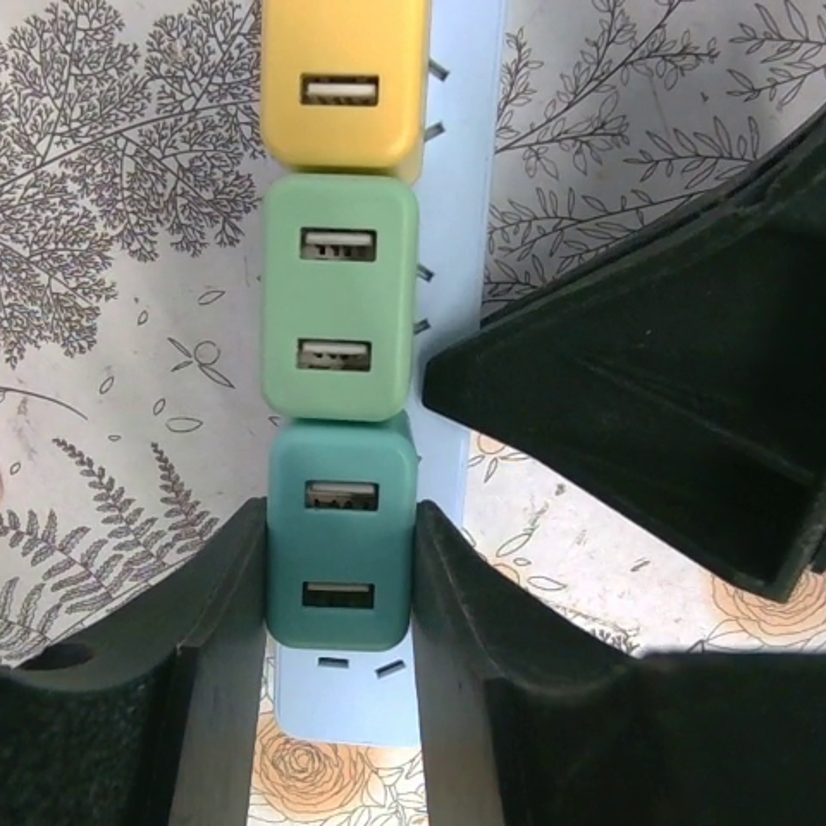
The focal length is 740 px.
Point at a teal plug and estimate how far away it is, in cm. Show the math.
Position in the image: (343, 463)
Edges: (342, 424), (342, 649)
Span in the image = 649 - 424 = 225 px
Real span ≈ 4.0 cm
Depth = focal length * real span / span in the image = 740 * 4.0 / 225 = 13.2 cm
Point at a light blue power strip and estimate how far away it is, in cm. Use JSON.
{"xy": [348, 701], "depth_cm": 18.7}
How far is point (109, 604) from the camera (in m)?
0.216
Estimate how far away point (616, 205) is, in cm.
18.4
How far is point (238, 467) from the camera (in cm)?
20.5
